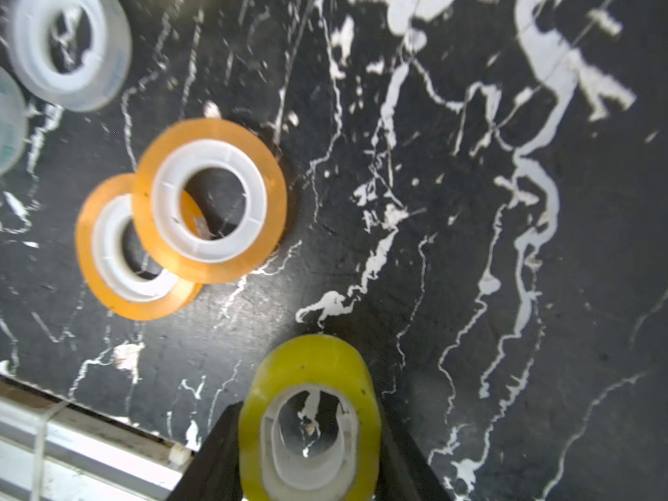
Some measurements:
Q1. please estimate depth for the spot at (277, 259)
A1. 0.112 m

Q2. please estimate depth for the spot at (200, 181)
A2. 0.110 m

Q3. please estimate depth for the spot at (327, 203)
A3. 0.109 m

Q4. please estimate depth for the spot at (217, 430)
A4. 0.076 m

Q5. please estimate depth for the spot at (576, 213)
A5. 0.106 m

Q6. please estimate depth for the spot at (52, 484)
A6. 0.126 m

